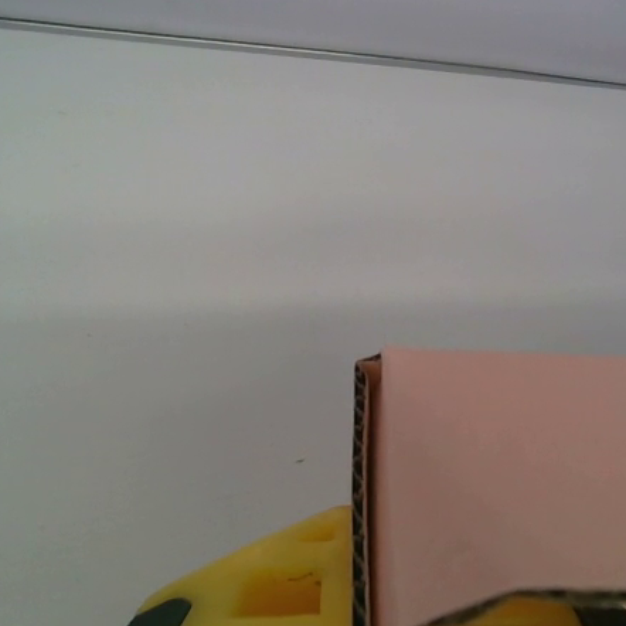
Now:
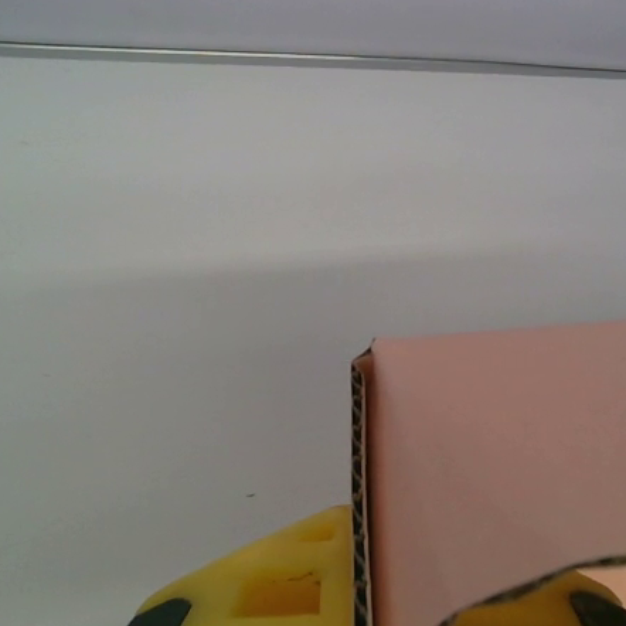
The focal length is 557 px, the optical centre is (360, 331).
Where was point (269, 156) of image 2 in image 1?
[296, 142]
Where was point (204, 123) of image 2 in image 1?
[231, 108]
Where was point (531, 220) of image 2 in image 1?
[554, 216]
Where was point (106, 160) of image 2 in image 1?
[133, 137]
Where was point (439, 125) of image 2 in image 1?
[461, 123]
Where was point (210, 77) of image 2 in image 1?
[235, 65]
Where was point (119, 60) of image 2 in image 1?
[144, 43]
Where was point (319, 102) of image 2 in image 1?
[343, 95]
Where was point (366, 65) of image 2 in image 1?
[387, 64]
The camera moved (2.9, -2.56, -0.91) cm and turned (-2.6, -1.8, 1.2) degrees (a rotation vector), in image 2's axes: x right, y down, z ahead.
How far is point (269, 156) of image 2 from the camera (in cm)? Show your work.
In image 1: (296, 142)
Lens distortion: small
With the camera's turn undone = (296, 142) rotated by (2.6, 1.8, -1.2) degrees = (309, 115)
Disparity in y = 115 - 156 = -41 px
Pixels from centre = 115 - 331 = -216 px
Depth = (focal length · move down - pixels from centre · move ahead) / disparity = (557 · (-2.56) - (-216) · (-0.91)) / (-41) = (-1425.92 - 196.56) / (-41) = -1622.48 / (-41) = 39.6 cm
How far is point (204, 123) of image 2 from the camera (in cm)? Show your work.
In image 1: (231, 108)
Lens distortion: small
With the camera's turn undone = (231, 108) rotated by (2.6, 1.8, -1.2) degrees = (242, 82)
Disparity in y = 82 - 123 = -41 px
Pixels from centre = 82 - 331 = -249 px
Depth = (focal length · move down - pixels from centre · move ahead) / disparity = (557 · (-2.56) - (-249) · (-0.91)) / (-41) = (-1425.92 - 226.59) / (-41) = -1652.51 / (-41) = 40.3 cm
